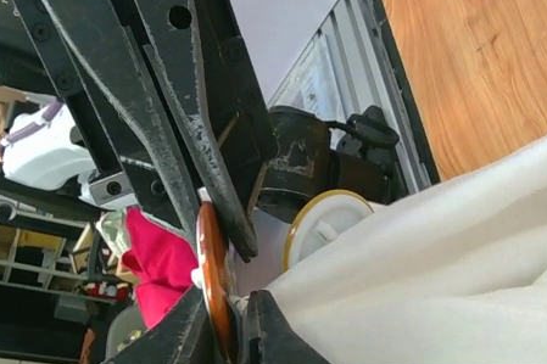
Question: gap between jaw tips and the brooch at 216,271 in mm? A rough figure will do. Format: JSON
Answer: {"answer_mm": 25}

